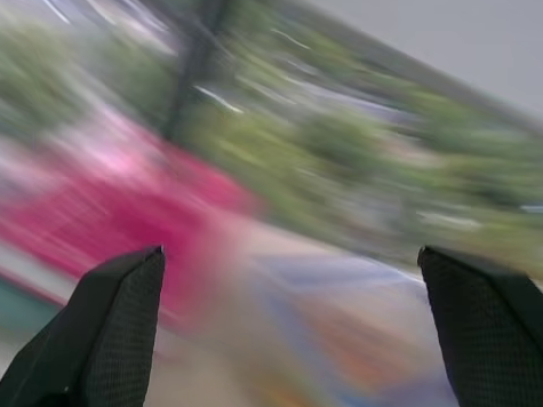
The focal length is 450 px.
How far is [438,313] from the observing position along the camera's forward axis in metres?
0.094

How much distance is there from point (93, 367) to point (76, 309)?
0.46 inches

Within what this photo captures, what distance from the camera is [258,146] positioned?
0.825 m

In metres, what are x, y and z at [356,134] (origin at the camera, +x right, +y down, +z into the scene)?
(0.154, -0.126, 0.839)

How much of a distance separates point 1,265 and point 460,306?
278 mm

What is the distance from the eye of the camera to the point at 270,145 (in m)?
0.831

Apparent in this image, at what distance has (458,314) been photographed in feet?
0.275

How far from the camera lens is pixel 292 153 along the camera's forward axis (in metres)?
0.836

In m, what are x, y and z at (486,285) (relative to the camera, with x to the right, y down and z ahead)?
(0.036, 0.014, 0.076)

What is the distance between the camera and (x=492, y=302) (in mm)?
74

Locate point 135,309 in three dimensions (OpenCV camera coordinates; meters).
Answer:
(-0.024, 0.019, 0.078)

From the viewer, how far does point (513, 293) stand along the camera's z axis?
0.073 m

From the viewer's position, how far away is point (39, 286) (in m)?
0.264

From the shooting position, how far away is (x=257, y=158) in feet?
2.702

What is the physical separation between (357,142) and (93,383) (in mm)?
822
